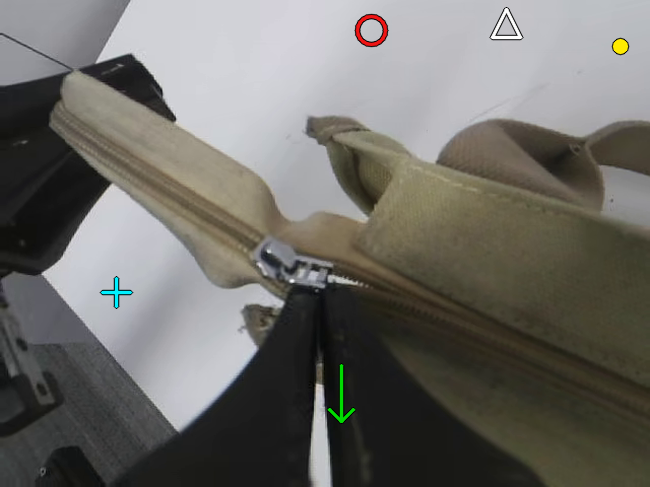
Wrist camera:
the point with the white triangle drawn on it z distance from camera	347 mm
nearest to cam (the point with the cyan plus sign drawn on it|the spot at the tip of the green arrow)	The spot at the tip of the green arrow
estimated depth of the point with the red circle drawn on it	391 mm
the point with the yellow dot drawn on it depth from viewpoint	315 mm
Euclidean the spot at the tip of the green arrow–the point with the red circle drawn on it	369 mm
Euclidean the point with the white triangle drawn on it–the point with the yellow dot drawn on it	73 mm
